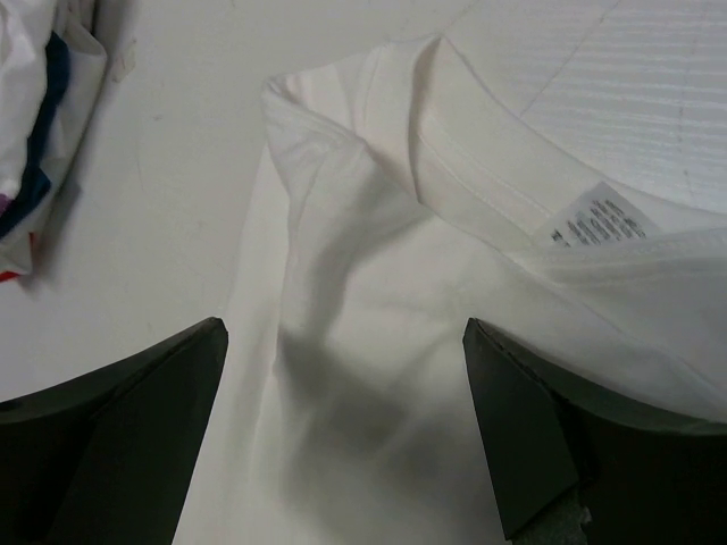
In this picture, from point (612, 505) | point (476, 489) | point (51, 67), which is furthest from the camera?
point (51, 67)

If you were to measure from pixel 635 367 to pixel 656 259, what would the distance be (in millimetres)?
31

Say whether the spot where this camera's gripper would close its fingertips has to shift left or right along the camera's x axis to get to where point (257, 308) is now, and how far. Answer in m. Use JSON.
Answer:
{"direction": "left", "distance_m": 0.043}

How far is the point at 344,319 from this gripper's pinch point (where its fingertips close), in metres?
0.023

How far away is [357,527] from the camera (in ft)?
0.539

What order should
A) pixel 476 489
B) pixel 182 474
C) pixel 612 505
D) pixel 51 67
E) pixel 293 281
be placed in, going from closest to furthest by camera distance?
pixel 612 505 < pixel 182 474 < pixel 476 489 < pixel 293 281 < pixel 51 67

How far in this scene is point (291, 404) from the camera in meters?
0.183

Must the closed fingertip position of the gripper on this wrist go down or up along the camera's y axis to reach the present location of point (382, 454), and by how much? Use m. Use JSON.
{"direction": "down", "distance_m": 0.047}

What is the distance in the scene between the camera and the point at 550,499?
0.083 meters

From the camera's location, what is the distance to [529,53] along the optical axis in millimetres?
148

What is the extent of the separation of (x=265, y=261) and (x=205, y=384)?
0.285 ft

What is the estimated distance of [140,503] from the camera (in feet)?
0.304

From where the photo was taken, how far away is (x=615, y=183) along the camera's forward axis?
0.426ft

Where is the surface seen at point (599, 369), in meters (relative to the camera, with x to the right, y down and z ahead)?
(0.067, 0.026, 0.126)

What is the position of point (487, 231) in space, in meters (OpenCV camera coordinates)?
(0.042, -0.016, 0.149)

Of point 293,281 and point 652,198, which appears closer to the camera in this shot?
point 652,198

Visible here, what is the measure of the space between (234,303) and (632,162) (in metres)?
0.172

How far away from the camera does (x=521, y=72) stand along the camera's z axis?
5.84 inches

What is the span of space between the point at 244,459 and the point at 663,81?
211mm

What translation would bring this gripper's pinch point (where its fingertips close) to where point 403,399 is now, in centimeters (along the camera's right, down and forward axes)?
(2.0, 2.6, 0.8)

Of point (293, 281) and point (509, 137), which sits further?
point (293, 281)

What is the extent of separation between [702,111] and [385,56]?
0.369 ft

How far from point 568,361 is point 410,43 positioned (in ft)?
0.432

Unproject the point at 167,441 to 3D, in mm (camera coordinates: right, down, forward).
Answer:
(-47, 39, 105)

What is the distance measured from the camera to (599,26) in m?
0.136

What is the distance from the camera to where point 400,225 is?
0.163 metres
